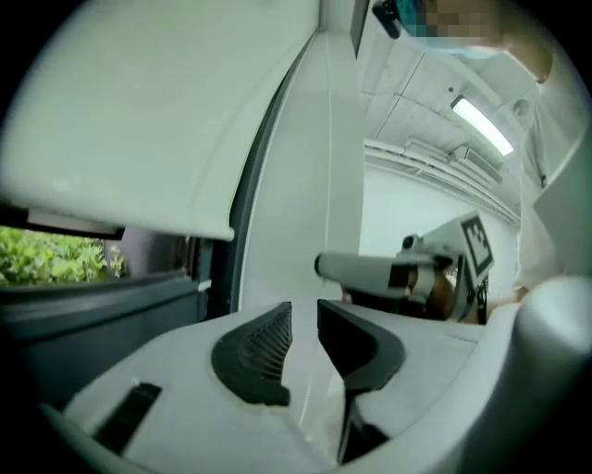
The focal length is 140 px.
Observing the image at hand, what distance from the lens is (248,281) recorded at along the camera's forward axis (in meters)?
0.27

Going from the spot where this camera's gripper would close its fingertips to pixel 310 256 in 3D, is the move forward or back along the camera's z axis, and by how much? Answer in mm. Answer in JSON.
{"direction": "forward", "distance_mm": 155}

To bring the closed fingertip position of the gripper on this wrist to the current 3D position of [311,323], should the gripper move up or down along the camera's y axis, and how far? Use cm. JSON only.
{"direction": "down", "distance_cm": 12.6}

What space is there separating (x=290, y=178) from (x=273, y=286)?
226 millimetres

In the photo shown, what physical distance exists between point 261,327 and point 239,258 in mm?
209

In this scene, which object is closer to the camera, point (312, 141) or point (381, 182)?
point (312, 141)

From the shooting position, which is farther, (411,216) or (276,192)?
(411,216)

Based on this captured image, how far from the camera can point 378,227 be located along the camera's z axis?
1.77 meters

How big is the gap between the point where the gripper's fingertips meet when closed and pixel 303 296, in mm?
164

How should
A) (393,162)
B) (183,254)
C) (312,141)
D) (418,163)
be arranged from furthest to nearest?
1. (393,162)
2. (418,163)
3. (312,141)
4. (183,254)

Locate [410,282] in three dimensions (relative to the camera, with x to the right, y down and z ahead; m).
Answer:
(0.094, 0.040, 0.096)

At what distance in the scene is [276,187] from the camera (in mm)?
282

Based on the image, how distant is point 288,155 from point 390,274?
299 mm

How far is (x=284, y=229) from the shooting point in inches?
10.77

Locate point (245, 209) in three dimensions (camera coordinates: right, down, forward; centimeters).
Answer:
(-10.0, -4.9, 25.0)

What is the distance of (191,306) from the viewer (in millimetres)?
187

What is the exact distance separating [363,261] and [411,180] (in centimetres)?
257.5

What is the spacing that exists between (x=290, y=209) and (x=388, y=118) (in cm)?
204.3

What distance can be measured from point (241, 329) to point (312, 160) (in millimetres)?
312

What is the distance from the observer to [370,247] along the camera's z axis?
5.755ft

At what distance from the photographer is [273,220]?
27.6cm

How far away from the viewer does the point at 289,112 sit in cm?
29.8

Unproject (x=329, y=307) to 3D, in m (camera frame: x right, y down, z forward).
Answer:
(0.021, 0.048, 0.086)

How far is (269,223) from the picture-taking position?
0.906 feet

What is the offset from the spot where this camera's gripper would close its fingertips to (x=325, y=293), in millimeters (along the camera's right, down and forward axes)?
(43, 59, 147)

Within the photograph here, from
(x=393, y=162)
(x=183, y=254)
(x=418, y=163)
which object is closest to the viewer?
(x=183, y=254)
